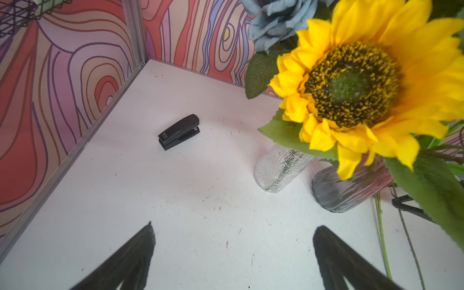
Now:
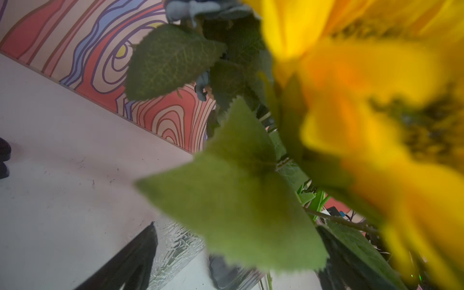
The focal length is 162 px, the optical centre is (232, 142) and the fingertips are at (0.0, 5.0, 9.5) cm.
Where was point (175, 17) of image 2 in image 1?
[259, 50]
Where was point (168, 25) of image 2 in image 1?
[256, 54]
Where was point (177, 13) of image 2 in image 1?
[259, 48]
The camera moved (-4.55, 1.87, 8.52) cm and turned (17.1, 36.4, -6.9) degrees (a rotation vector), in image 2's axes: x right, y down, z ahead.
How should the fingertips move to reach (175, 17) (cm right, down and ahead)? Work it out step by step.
Match in image 1: (259, 50)
Lens distortion: small
Corrected for the turn = (259, 50) rotated by (-17.1, -36.4, 6.9) degrees = (161, 100)
Shift in y = 100 - 17 = 83 px
Pixels from centre = 100 - 142 = -42 px
Depth = (focal length * move down - pixels from centre * move ahead) / shift = (162 * 1.87 - (-42) * 8.52) / 83 = (302.94 - (-357.84)) / 83 = 660.78 / 83 = 8.0 cm
Right of the camera: about -2.8 cm
Down from the camera: about -5.8 cm
From the fingertips = (right, down, depth) - fingertips = (-2.8, -5.8, 8.0) - (0.0, 5.0, 9.5) = (-2.8, -10.8, -1.5) cm
Is that point where the fingertips would close? no
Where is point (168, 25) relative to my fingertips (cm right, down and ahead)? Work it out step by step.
Match in image 1: (256, 54)
Lens distortion: small
Corrected for the turn = (256, 54) rotated by (-17.1, -36.4, 6.9) degrees = (157, 102)
Shift in y = 102 - 25 = 77 px
Pixels from centre = 102 - 142 = -40 px
Depth = (focal length * move down - pixels from centre * move ahead) / shift = (162 * 1.87 - (-40) * 8.52) / 77 = (302.94 - (-340.8)) / 77 = 643.74 / 77 = 8.4 cm
Right of the camera: about -3.4 cm
Down from the camera: about -5.6 cm
From the fingertips = (right, down, depth) - fingertips = (-3.4, -5.6, 8.4) - (0.0, 5.0, 9.5) = (-3.4, -10.6, -1.1) cm
Is that point where the fingertips would close? no
